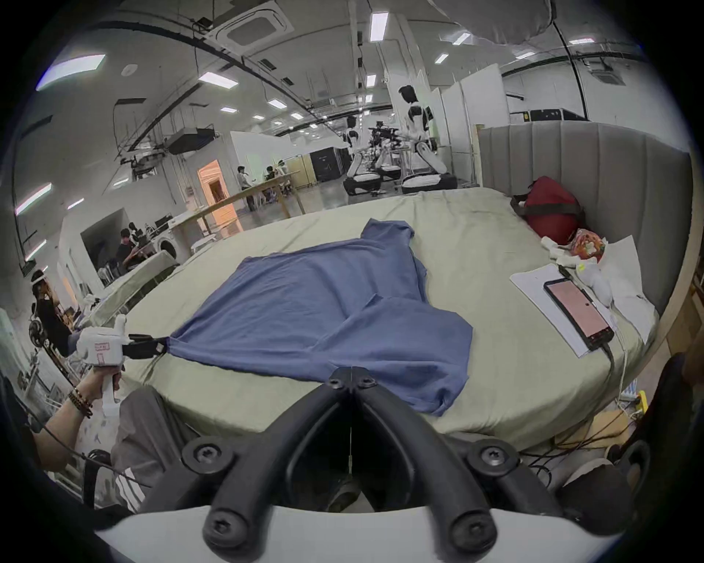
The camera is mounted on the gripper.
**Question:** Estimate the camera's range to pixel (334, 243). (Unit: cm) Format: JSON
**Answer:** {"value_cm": 62.7}

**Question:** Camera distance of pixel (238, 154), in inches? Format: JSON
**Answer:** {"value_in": 213.6}

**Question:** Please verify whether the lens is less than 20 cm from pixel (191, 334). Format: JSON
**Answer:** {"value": false}

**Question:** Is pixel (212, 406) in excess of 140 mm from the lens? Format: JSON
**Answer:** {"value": true}

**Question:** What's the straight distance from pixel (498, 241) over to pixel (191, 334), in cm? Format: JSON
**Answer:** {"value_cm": 81.6}

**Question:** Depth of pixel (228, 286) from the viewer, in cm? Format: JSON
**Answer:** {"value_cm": 56.5}

